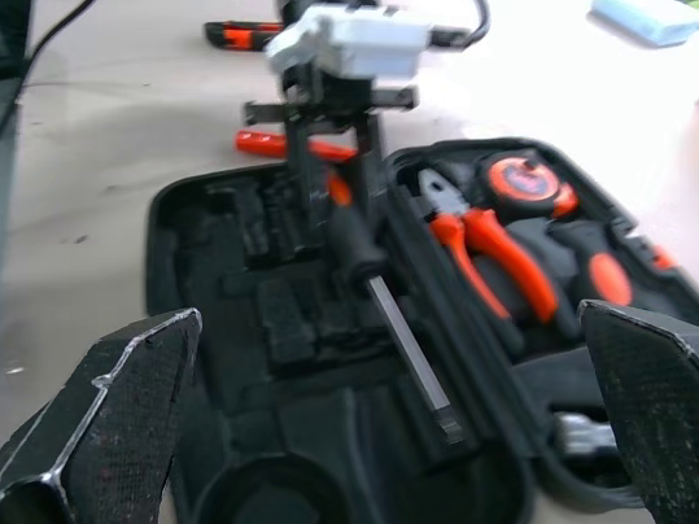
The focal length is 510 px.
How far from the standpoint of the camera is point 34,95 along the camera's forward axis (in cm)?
41.5

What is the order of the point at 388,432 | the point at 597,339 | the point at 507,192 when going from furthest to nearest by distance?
1. the point at 507,192
2. the point at 388,432
3. the point at 597,339

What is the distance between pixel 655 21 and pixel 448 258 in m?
0.45

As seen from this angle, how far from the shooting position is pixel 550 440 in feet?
0.72

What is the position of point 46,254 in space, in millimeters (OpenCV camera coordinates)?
(-182, -4, 300)

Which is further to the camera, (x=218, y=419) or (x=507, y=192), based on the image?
(x=507, y=192)

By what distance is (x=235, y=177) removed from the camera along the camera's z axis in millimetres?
318

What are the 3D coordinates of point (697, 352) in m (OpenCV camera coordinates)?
(0.048, 0.012, 0.070)

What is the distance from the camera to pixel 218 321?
0.856ft

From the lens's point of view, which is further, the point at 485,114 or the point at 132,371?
the point at 485,114

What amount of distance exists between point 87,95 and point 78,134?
0.185 feet

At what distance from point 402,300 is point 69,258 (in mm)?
198

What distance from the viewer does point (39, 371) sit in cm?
25.0

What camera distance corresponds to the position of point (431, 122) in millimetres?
412

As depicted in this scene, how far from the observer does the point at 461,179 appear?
1.120 ft

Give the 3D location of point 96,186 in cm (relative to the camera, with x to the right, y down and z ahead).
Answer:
(-17.3, -5.2, 34.4)

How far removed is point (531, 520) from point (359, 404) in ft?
0.27

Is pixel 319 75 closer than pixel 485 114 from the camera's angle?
Yes

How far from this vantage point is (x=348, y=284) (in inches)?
10.84

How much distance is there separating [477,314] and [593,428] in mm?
73

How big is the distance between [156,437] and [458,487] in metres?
0.17

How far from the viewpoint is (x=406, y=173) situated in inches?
13.54

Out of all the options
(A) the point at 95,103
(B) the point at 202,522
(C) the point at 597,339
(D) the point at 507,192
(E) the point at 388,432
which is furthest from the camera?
(A) the point at 95,103
